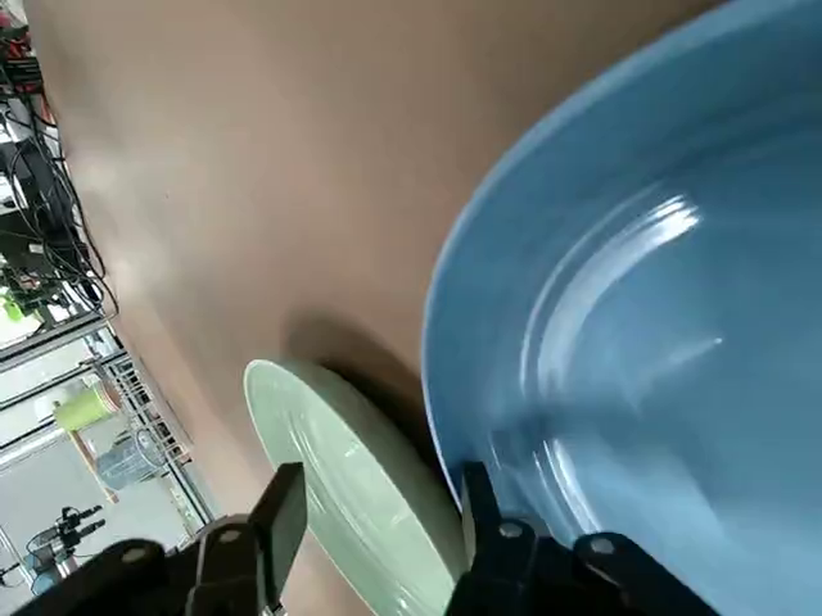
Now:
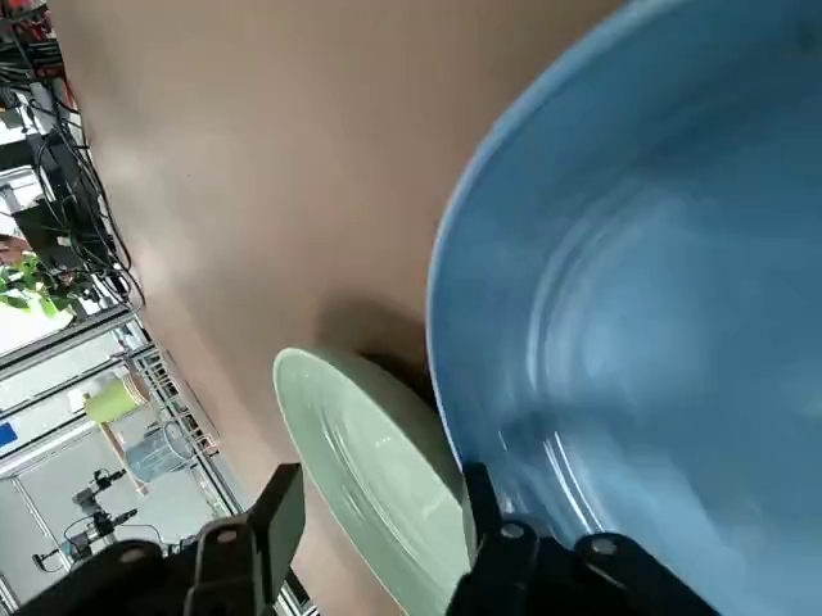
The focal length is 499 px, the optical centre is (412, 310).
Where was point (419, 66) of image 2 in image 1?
[363, 132]
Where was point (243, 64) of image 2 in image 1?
[219, 109]
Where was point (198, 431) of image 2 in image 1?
[170, 439]
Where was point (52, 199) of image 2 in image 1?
[24, 207]
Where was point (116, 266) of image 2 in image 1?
[89, 273]
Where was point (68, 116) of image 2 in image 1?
[45, 129]
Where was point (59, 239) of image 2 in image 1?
[31, 246]
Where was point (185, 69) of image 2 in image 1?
[165, 105]
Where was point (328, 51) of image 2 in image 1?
[291, 110]
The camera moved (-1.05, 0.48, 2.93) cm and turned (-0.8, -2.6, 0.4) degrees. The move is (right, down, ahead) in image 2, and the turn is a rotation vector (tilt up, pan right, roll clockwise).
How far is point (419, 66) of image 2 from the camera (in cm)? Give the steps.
In image 1: (363, 132)
Lens distortion: small
With the camera's turn undone = (363, 132) rotated by (0.8, 2.6, -0.4) degrees = (384, 125)
Disparity in y = 125 - 66 = 59 px
Pixels from centre = 125 - 310 = -185 px
Depth = (focal length * move down - pixels from centre * move ahead) / disparity = (499 * 0.48 - (-185) * 2.93) / 59 = (239.52 - (-542.05)) / 59 = 781.57 / 59 = 13.2 cm
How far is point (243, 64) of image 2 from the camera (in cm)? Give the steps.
In image 1: (219, 109)
Lens distortion: small
With the camera's turn undone = (219, 109) rotated by (0.8, 2.6, -0.4) degrees = (242, 105)
Disparity in y = 105 - 64 = 41 px
Pixels from centre = 105 - 310 = -205 px
Depth = (focal length * move down - pixels from centre * move ahead) / disparity = (499 * 0.48 - (-205) * 2.93) / 41 = (239.52 - (-600.65)) / 41 = 840.17 / 41 = 20.5 cm
